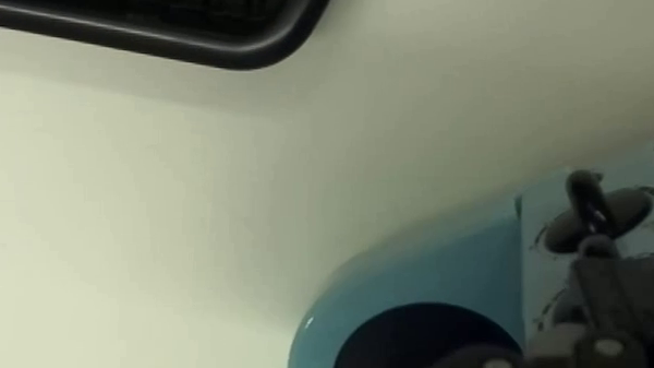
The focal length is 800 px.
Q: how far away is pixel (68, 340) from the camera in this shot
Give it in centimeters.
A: 41.6 centimeters.
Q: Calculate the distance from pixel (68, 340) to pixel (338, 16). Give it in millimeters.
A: 212 millimeters.
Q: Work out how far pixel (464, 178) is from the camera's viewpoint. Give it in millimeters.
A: 342 millimeters.
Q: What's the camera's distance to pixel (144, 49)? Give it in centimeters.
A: 33.5 centimeters.
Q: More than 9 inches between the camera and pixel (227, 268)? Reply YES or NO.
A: YES.
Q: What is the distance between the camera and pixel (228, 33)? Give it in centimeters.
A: 32.7 centimeters.
